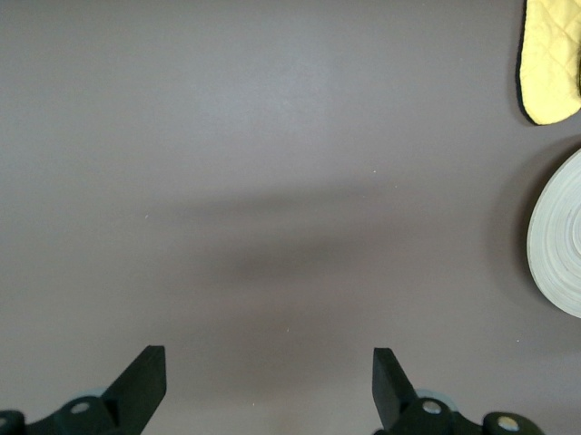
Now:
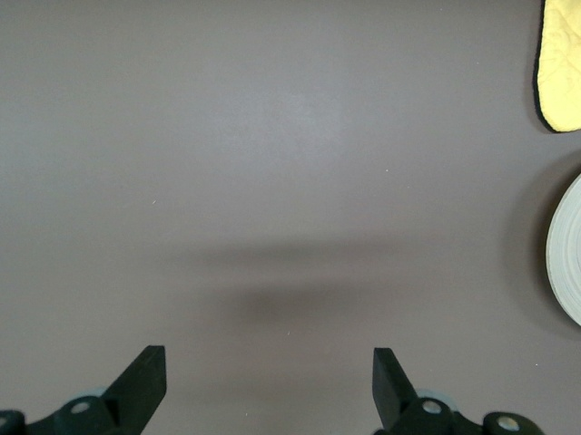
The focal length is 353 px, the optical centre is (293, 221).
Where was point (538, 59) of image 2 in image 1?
[521, 53]
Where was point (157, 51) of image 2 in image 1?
[133, 61]
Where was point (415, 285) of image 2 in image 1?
[404, 278]
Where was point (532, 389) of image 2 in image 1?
[513, 363]
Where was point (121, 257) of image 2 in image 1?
[117, 271]
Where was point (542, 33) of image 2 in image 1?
[525, 25]
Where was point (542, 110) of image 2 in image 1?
[524, 104]
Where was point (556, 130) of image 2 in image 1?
[537, 124]
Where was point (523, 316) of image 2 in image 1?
[505, 300]
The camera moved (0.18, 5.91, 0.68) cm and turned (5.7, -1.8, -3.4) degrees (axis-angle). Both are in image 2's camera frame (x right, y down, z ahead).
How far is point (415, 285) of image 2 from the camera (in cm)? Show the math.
Same point in image 1: (404, 278)
Lens distortion: small
Corrected for the turn = (404, 278) rotated by (-5.7, 1.8, 3.4) degrees = (414, 323)
Parallax in y = 323 - 285 = 38 px
Pixels from centre = 323 - 221 = 102 px
Depth = (focal length × move down - pixels from centre × move ahead) / parallax = (353 × 5.91 - 102 × 0.68) / 38 = (2086.23 - 69.36) / 38 = 2016.87 / 38 = 53.1 cm
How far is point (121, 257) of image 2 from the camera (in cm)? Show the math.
Same point in image 1: (117, 271)
Lens distortion: small
Corrected for the turn = (117, 271) rotated by (-5.7, 1.8, 3.4) degrees = (124, 296)
Parallax in y = 296 - 257 = 39 px
Pixels from centre = 296 - 221 = 75 px
Depth = (focal length × move down - pixels from centre × move ahead) / parallax = (353 × 5.91 - 75 × 0.68) / 39 = (2086.23 - 51) / 39 = 2035.23 / 39 = 52.2 cm
